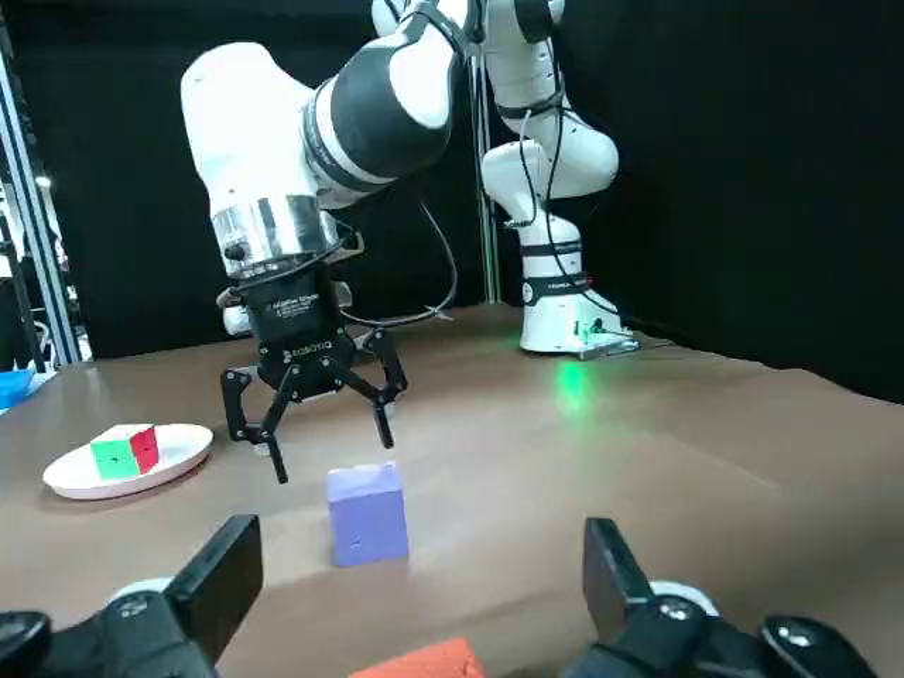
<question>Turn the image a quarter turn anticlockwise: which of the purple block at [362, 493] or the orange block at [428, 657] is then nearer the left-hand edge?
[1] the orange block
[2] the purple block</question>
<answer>[2]</answer>
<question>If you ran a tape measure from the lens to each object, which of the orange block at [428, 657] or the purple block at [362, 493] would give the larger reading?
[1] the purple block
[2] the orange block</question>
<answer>[1]</answer>
